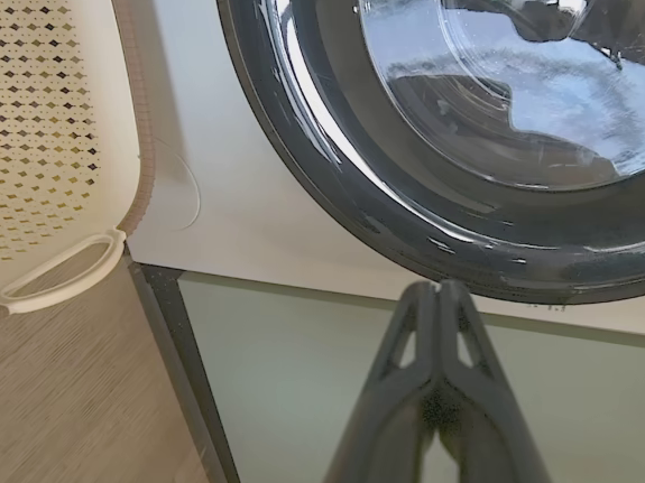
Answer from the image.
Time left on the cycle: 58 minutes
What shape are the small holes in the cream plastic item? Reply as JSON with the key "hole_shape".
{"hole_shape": "diamond"}
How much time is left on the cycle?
There are 58 minutes left on the cycle.
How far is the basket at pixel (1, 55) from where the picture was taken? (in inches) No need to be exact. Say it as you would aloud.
nineteen inches
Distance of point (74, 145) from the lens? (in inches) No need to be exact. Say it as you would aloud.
twenty inches
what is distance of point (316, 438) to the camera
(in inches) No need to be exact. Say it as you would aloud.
thirty inches
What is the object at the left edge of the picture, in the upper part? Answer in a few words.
A cream plastic basket
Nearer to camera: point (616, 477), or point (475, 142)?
point (475, 142)
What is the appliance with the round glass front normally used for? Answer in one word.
Laundry
